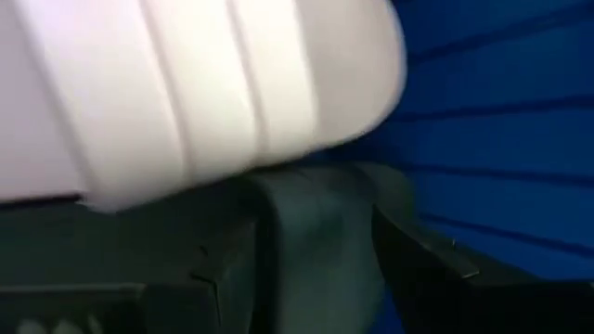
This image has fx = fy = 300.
1. Would the gripper still be short of the pale pink slide at (204, 83) after advancing 2 cm in the direction it points?
no
2. Is the pale pink slide at (204, 83) higher or lower than the gripper's aim point in the wrist camera, and by what distance? A rough figure will do.
5 cm up
3. In the left-right direction, how far is the pale pink slide at (204, 83) from the fingers? A rough figure will do.
4 cm to the left
